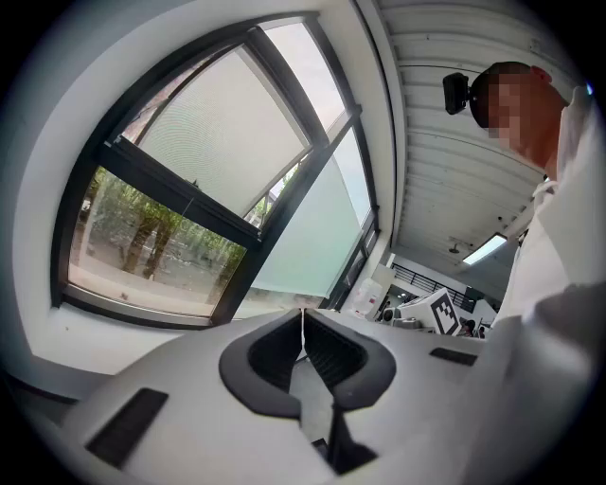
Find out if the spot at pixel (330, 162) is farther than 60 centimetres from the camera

Yes

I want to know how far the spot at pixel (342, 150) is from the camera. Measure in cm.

126.5 centimetres

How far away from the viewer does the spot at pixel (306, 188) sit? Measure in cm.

89.5 centimetres

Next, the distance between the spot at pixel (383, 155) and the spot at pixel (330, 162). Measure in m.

0.812 metres

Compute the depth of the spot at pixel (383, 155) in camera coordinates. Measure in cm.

140.3 centimetres

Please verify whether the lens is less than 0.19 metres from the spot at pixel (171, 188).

No

